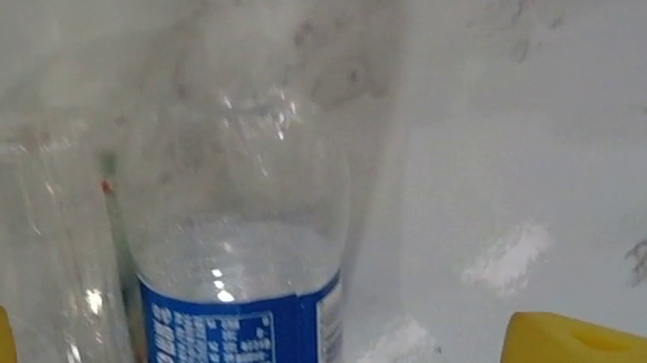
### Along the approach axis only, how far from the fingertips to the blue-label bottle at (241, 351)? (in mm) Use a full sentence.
The forward distance from the fingertips along the approach axis to the blue-label bottle at (241, 351) is 40 millimeters.

